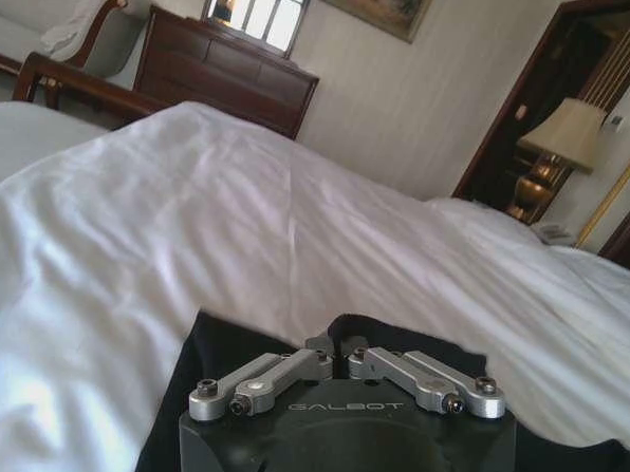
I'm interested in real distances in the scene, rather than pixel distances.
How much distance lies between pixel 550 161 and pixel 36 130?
251.8 cm

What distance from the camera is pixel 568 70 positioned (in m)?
3.282

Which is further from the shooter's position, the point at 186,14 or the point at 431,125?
the point at 431,125

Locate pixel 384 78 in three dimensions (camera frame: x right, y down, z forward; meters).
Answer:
(0.558, -1.268, 3.404)

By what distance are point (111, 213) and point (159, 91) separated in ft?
8.571

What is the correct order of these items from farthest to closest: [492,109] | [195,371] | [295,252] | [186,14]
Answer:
1. [492,109]
2. [186,14]
3. [295,252]
4. [195,371]

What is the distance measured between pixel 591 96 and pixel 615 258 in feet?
3.805

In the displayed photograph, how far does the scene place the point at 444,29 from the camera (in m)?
3.310

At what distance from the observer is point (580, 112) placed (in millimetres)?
2270

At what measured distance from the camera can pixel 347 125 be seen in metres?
3.509

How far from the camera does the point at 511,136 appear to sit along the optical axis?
3.531 metres

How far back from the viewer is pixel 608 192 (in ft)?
7.434

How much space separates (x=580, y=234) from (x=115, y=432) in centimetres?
261.3

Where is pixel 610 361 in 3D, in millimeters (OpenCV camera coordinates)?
(595, 254, 833)

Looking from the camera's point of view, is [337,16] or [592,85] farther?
[337,16]

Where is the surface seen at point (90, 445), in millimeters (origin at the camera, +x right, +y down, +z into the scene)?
(-144, 135, 261)

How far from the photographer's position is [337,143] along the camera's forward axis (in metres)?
3.557

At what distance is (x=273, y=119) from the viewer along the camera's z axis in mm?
2985

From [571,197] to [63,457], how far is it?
283.6 cm

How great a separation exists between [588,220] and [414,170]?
160.8cm

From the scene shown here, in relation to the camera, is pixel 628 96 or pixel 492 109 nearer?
pixel 628 96

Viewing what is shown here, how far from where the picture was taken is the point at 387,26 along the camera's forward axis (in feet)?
10.697

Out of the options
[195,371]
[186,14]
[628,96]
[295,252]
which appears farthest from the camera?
[186,14]
